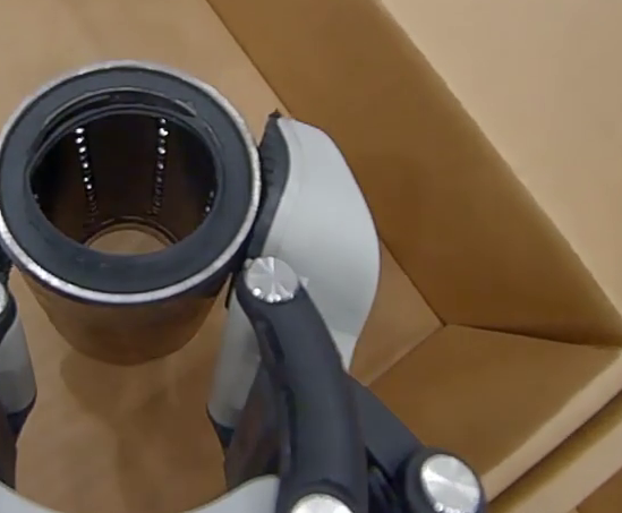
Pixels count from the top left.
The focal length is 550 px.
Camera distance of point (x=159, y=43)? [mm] 176 millimeters
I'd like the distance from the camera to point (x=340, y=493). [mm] 70 millimeters
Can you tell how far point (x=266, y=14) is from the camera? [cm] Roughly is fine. 16 centimeters
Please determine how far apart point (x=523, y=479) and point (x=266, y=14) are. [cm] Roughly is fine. 13 centimeters
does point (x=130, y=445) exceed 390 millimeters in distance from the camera No
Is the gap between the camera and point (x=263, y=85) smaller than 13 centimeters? No
